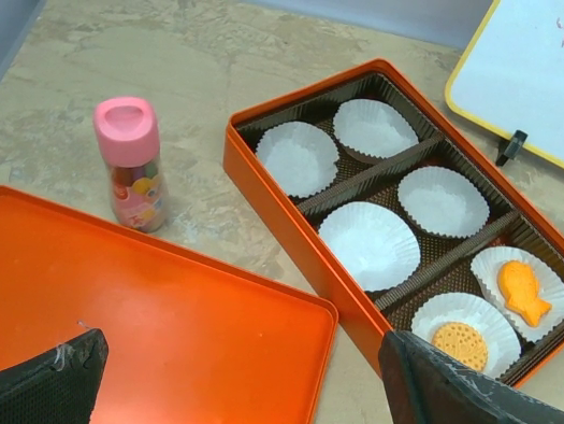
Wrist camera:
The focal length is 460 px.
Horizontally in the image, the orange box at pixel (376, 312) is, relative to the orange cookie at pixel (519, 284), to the left.
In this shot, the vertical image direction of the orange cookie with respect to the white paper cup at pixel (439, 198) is down.
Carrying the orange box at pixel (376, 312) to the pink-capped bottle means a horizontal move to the left in the frame.
